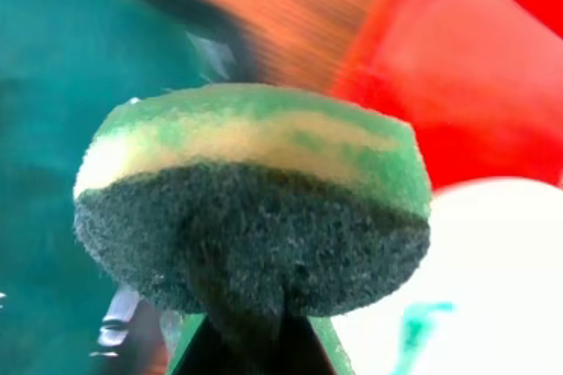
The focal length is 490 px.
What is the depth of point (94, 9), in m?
0.174
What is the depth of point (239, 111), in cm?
7.8
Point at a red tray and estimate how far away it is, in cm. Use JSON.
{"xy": [533, 91], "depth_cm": 22.6}
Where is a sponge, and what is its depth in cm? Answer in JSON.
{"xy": [252, 189], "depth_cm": 7.2}
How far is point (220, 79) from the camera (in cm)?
19.2
